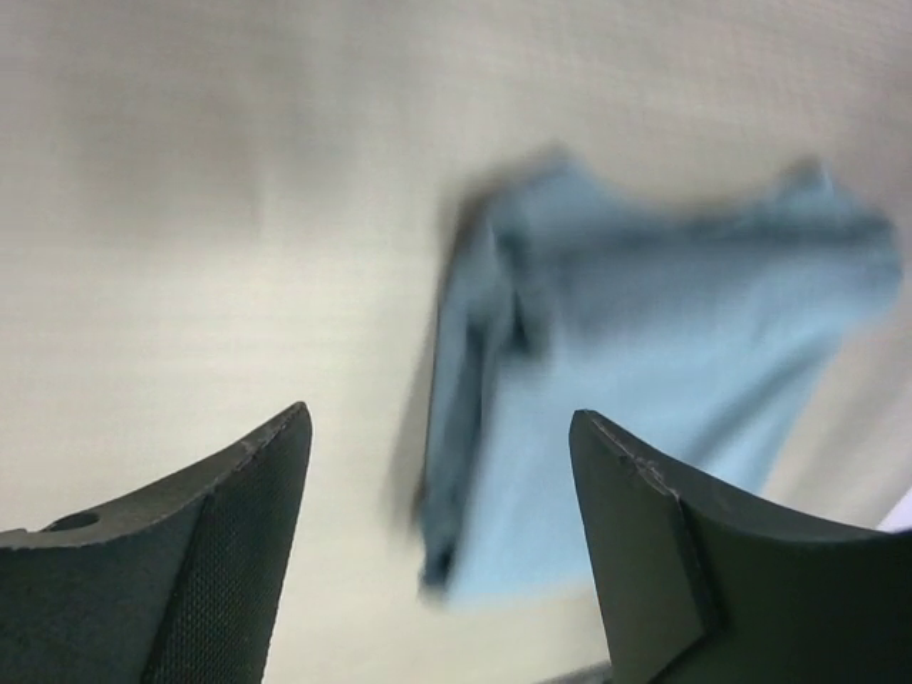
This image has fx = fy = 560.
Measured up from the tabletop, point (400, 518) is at 0.0 inches.
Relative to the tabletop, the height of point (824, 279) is 1.6 inches.
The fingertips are 3.8 inches off the tabletop.
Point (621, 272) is 1.2 inches above the tabletop.
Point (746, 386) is 1.7 inches above the tabletop.
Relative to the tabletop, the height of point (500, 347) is 1.5 inches.
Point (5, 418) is 0.0 inches above the tabletop.
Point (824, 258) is 1.4 inches above the tabletop.
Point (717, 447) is 1.8 inches above the tabletop.
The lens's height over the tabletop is 7.9 inches.
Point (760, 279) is 1.5 inches above the tabletop.
